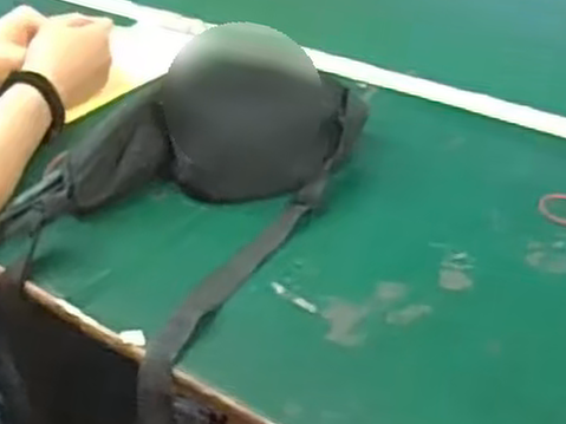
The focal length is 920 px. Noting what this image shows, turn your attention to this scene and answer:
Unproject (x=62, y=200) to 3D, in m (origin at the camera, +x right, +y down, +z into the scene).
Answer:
(-0.180, -0.010, 0.759)

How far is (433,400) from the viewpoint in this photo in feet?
1.926

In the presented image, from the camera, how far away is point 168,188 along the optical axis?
81.4 cm

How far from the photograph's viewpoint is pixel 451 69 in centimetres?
155.9

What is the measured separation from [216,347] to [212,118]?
0.754ft

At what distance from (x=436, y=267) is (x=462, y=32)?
93.8 cm

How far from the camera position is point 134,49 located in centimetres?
112.0

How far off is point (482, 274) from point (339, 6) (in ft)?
3.347

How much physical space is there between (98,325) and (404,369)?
22.4 cm

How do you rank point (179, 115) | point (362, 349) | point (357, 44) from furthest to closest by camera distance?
point (357, 44) → point (179, 115) → point (362, 349)

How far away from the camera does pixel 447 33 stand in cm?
153.1

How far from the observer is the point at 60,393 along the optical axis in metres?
1.084

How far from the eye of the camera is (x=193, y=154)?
78.5 centimetres

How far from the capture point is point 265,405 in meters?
0.593

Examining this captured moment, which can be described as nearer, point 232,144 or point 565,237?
point 565,237

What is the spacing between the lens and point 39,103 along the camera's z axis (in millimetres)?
853

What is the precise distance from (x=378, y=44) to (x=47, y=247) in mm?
977

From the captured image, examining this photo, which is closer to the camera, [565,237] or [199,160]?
[565,237]

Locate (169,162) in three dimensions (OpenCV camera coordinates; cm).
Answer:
(-9.8, -4.3, 80.7)

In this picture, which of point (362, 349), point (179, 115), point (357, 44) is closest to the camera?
point (362, 349)

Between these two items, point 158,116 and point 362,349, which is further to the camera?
point 158,116

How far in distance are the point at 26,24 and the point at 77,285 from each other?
35.6cm

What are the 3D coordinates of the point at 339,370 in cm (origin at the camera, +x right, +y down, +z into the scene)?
(3.8, 10.6, 61.2)
